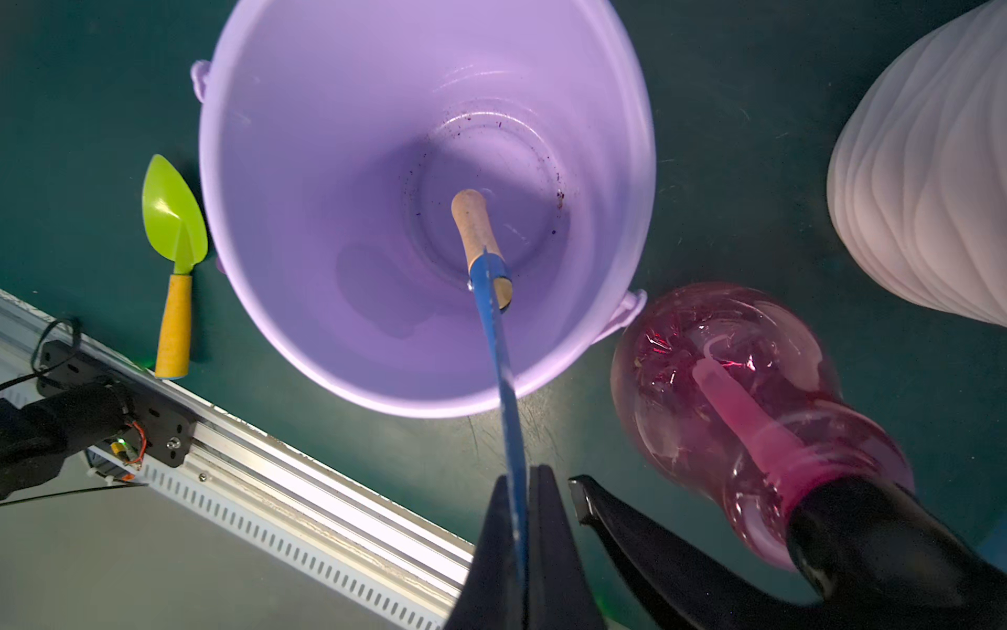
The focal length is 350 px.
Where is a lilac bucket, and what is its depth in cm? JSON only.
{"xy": [372, 106], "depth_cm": 23.6}
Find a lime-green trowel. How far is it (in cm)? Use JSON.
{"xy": [173, 217], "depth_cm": 36.8}
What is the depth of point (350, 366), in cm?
18.5
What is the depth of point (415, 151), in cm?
32.0
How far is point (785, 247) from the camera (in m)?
0.30
